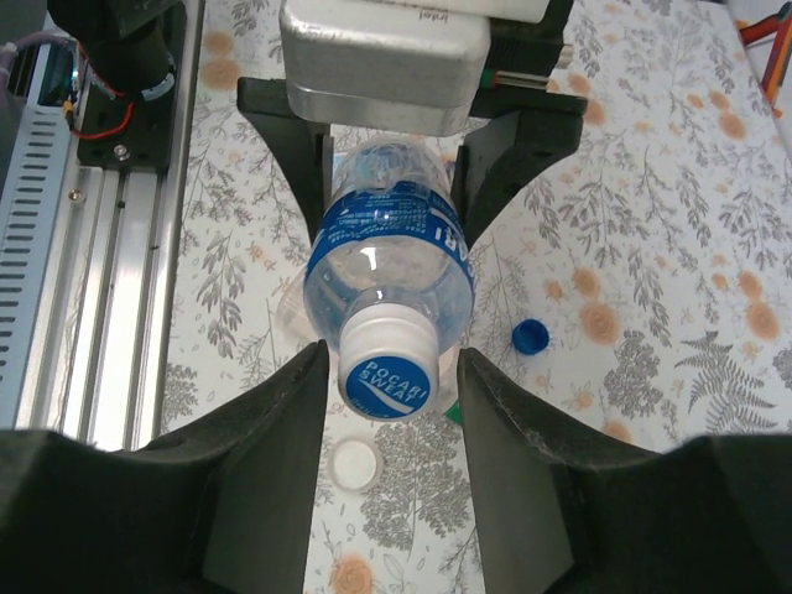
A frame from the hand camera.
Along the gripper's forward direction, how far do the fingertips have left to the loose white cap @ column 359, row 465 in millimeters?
58 millimeters
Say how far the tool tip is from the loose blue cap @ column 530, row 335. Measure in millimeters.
313 millimeters
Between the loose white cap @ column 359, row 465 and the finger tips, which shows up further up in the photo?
the finger tips
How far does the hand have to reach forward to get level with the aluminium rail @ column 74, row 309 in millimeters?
144 millimeters
